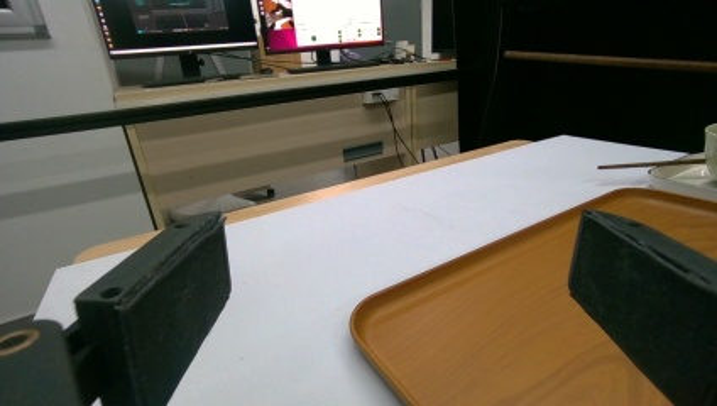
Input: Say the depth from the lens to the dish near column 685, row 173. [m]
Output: Approximately 0.458 meters.
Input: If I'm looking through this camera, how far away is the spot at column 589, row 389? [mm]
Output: Looks like 188 millimeters.
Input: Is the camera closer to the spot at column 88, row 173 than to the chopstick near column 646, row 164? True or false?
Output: false
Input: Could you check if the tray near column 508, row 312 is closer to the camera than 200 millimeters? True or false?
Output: false
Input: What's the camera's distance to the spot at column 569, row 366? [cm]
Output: Close to 20.2 centimeters.
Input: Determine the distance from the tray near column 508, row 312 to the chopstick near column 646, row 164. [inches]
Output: Approximately 13.8 inches.
